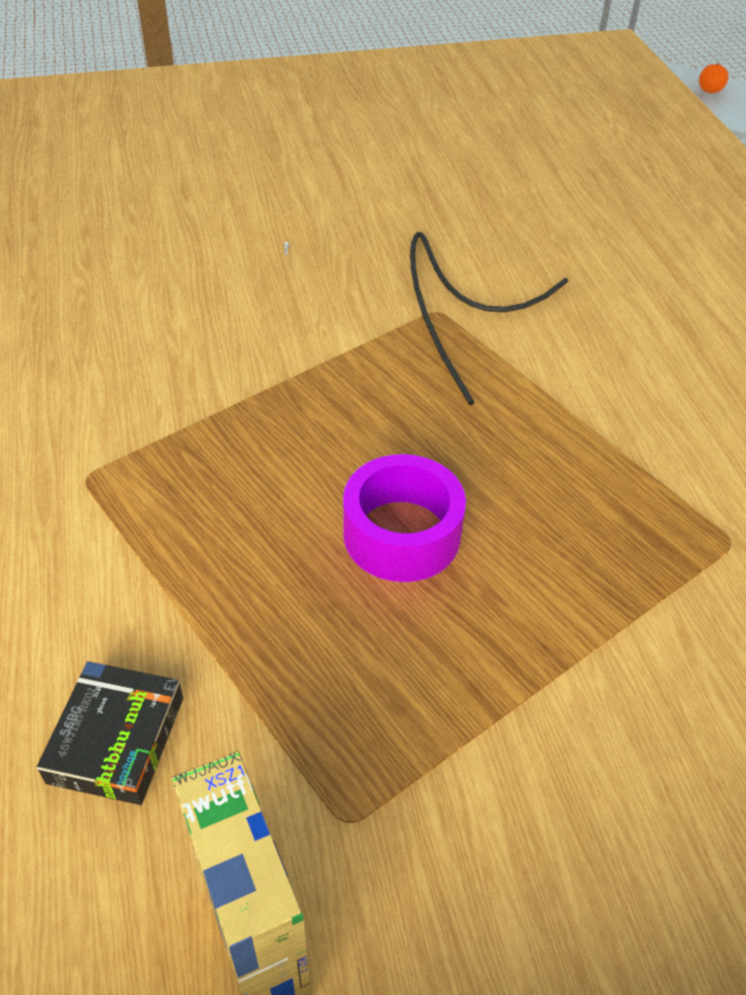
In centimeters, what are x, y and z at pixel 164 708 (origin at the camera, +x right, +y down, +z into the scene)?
(-14.9, 15.1, 67.8)

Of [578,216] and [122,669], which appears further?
[578,216]

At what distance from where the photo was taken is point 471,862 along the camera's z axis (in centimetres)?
64.0

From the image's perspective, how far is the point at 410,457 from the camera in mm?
820

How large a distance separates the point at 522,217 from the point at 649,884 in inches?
31.77

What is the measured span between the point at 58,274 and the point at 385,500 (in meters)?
0.498

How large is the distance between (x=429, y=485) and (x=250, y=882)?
41.9 centimetres

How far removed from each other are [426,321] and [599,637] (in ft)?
1.357

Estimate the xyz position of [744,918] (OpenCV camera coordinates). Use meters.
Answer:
(0.243, 0.275, 0.619)

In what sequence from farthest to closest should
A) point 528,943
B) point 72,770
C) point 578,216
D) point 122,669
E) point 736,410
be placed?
point 578,216
point 736,410
point 122,669
point 72,770
point 528,943

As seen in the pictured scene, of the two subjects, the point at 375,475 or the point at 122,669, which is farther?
the point at 375,475

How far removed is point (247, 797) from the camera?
500 mm

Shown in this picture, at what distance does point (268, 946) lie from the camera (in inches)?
18.69

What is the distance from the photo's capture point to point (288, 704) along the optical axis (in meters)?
0.712

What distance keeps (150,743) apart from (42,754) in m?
0.073

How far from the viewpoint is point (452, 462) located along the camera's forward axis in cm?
88.4

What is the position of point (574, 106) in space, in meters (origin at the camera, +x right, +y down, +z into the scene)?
(0.290, -0.563, 1.363)

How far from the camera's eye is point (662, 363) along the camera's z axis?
989 mm

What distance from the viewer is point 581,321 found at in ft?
3.390

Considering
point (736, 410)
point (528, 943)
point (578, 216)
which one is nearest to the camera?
point (528, 943)

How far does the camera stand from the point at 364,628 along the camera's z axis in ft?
2.491

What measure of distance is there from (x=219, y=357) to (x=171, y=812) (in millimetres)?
486
